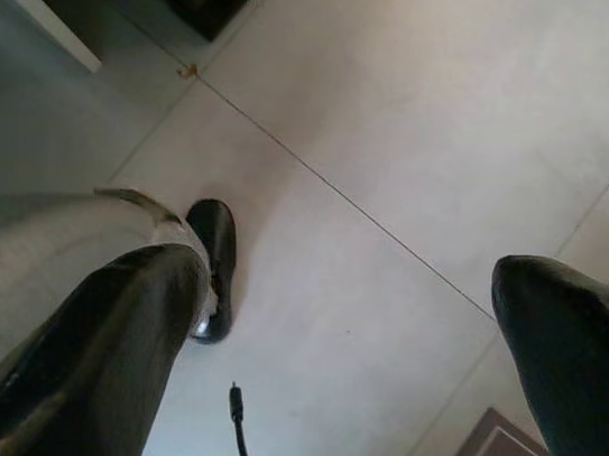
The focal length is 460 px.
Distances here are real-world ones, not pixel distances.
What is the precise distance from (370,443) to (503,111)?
0.53 m

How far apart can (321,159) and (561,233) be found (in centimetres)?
38.5

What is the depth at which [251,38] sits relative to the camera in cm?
62.6

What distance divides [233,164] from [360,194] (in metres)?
0.18

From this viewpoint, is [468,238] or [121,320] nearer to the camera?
[121,320]

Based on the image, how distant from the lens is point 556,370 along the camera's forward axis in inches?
2.94

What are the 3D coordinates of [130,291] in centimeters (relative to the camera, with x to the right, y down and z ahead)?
(-2.7, 1.0, 7.1)

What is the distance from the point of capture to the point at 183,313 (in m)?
0.10

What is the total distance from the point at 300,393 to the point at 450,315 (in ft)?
0.81

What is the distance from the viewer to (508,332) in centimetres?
9.5

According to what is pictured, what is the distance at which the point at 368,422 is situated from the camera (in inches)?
25.59

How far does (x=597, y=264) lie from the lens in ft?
2.24

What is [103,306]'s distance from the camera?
0.219ft

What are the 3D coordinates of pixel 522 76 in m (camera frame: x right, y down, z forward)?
(0.323, -0.226, 0.663)

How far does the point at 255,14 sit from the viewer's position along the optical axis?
2.049 feet

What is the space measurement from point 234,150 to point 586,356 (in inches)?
23.18

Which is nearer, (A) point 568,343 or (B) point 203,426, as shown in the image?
(A) point 568,343

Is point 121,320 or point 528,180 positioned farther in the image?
point 528,180

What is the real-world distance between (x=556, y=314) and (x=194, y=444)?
66.2 cm

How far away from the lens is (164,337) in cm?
8.6

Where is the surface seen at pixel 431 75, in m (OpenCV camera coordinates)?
(0.182, -0.221, 0.649)
